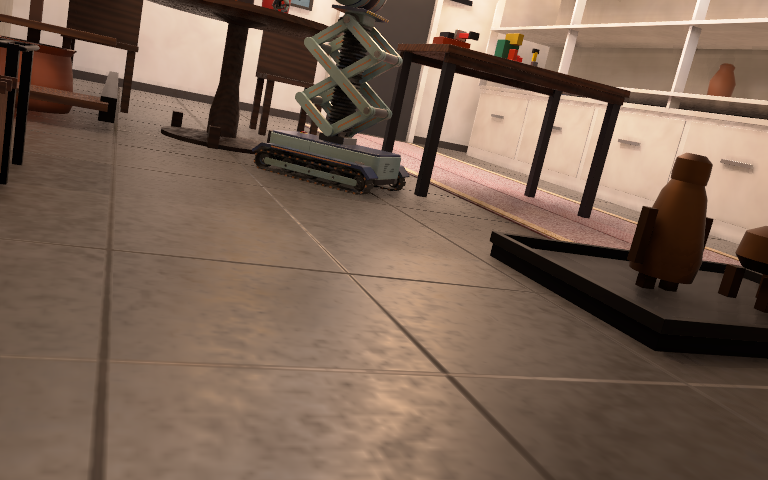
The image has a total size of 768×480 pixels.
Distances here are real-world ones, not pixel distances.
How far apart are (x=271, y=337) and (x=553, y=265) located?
111.1 centimetres

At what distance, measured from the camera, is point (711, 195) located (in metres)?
4.916

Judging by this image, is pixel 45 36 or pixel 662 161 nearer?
pixel 662 161

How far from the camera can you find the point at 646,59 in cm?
680.5

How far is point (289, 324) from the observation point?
133.2 cm

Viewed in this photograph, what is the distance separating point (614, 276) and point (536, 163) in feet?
7.729

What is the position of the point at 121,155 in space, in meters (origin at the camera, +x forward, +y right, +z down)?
(2.888, -1.127, -0.363)

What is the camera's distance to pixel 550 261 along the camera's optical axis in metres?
2.093

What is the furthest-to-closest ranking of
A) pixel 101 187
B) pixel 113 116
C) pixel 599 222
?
pixel 599 222 > pixel 113 116 > pixel 101 187

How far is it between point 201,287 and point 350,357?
15.89 inches

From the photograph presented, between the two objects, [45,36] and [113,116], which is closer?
[113,116]

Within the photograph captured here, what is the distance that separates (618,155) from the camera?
19.212 ft

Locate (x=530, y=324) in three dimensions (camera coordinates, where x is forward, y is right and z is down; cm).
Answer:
(168.6, 36.7, 21.2)

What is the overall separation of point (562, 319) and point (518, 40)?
2.400m

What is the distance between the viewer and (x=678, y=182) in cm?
212.2

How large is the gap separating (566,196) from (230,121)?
288.3 centimetres

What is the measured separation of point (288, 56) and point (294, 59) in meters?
0.055

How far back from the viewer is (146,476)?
30.13 inches

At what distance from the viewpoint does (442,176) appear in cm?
480.0

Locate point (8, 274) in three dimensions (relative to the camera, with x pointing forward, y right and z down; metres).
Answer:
(1.278, -0.713, 0.066)

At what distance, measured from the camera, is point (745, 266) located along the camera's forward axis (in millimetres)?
2253

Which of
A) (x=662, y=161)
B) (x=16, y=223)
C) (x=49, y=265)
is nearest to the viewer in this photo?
(x=49, y=265)
